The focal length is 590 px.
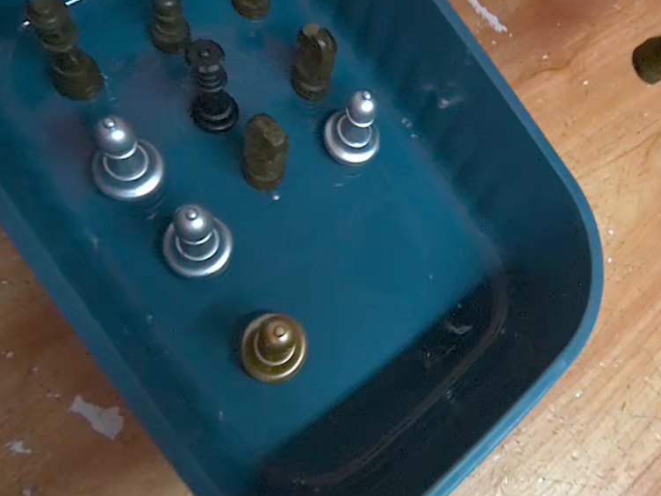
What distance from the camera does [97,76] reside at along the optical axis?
26.3cm

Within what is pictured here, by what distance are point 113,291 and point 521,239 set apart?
166 mm

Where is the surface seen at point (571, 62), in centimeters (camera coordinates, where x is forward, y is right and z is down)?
(31.5, 13.8, -9.9)

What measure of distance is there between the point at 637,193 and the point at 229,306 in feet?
0.715

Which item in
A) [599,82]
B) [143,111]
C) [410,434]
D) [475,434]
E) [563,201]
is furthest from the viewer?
[599,82]

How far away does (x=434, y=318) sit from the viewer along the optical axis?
260 millimetres

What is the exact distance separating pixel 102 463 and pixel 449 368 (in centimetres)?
13.5

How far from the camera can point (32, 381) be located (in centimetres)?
23.7

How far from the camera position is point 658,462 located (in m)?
0.259

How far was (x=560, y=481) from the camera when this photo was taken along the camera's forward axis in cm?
25.0

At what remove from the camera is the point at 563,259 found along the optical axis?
0.744 feet

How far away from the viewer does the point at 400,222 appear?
0.888 ft

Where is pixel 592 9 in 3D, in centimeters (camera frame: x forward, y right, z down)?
(32.8, 15.7, -13.4)

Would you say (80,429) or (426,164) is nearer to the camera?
(80,429)

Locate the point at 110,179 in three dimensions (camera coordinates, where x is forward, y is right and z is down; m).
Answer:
(0.249, -0.080, -0.024)

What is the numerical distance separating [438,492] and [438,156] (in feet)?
0.491

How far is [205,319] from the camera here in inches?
9.79

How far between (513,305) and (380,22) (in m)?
0.133

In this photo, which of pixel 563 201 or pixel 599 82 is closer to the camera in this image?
pixel 563 201

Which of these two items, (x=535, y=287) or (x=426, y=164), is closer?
(x=535, y=287)

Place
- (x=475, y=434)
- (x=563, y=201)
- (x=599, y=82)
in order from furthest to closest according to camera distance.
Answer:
(x=599, y=82) → (x=563, y=201) → (x=475, y=434)

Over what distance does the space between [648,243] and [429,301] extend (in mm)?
132

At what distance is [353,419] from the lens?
244mm
